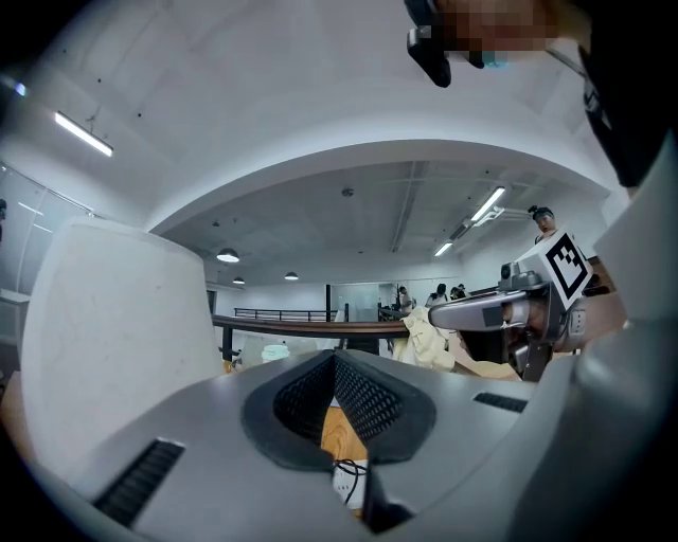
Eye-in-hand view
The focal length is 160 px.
estimated depth of the surface at column 249, row 343 ... 2 feet
the surface at column 199, row 273-to-surface at column 307, row 197 depth gap ... 10 feet
more distant: the surface at column 282, row 197 or the surface at column 225, row 320 ... the surface at column 282, row 197
closer to viewer the surface at column 197, row 213 vs the surface at column 355, row 173 ... the surface at column 197, row 213
3D dist the surface at column 282, row 197 to the surface at column 355, row 173 ... 5 feet
